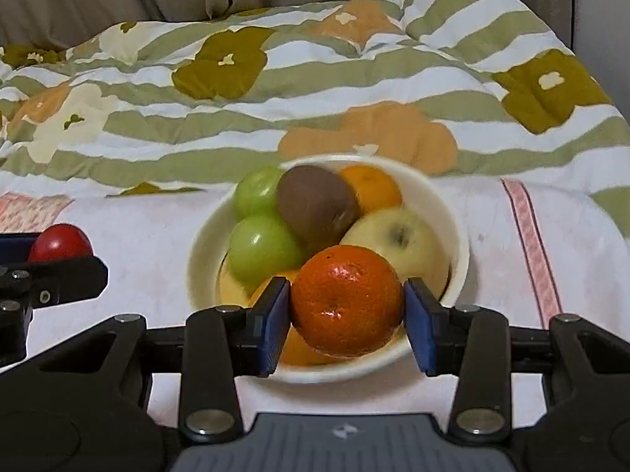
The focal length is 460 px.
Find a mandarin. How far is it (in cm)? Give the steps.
Location: (348, 296)
Endpoints: (343, 357), (350, 246)
Apparent size = sqrt((350 - 343)^2 + (357 - 246)^2) = 111 px
Physical size: about 3.3 cm
Depth = focal length * physical size / apparent size = 460 * 3.3 / 111 = 13.7 cm
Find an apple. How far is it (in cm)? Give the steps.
Location: (396, 235)
Endpoints: (362, 217), (449, 272)
Apparent size = sqrt((449 - 362)^2 + (272 - 217)^2) = 103 px
Physical size: about 6.2 cm
Depth = focal length * physical size / apparent size = 460 * 6.2 / 103 = 27.7 cm
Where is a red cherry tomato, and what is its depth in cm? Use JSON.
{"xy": [60, 240], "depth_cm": 17.1}
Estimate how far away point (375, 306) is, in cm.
12.7
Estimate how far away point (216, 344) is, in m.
0.08
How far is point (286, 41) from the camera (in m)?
0.94
